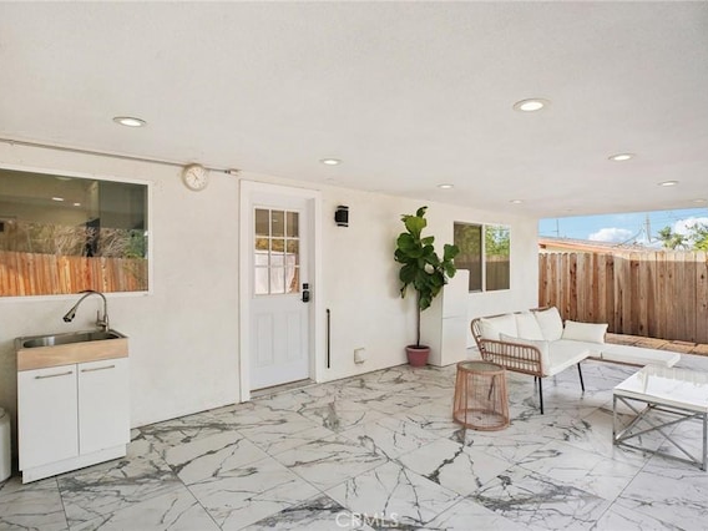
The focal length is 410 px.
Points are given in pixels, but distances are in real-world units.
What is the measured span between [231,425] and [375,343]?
2.27m

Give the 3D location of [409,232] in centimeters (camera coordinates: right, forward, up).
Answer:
(73, 534, 43)

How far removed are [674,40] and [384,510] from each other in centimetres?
265

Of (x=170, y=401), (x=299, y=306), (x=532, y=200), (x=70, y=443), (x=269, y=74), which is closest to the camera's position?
(x=269, y=74)

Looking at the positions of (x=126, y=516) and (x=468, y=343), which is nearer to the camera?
(x=126, y=516)

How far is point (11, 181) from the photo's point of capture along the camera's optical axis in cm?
295

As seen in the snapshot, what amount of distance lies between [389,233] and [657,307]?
548 cm

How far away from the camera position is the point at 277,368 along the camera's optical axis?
452cm

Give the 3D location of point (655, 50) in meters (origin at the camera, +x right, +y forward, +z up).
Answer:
(1.25, 1.70, 0.90)

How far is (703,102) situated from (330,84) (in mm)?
2052

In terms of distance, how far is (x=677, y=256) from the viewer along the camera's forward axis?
712 centimetres

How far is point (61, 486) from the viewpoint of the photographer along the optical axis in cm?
258

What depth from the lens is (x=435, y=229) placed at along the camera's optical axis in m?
6.07

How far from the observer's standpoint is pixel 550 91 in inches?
83.8

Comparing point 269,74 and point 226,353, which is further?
point 226,353

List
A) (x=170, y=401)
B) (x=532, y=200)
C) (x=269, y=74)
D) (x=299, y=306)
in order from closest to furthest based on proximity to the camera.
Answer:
(x=269, y=74)
(x=170, y=401)
(x=299, y=306)
(x=532, y=200)

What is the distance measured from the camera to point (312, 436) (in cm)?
330

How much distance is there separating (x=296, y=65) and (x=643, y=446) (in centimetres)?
362

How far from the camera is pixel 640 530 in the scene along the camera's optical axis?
7.01 ft

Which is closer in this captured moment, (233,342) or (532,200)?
(233,342)

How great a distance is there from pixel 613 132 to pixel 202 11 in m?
2.66

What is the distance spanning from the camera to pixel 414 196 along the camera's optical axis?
5520 mm

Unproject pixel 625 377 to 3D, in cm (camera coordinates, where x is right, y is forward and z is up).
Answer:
(331, 498, -137)
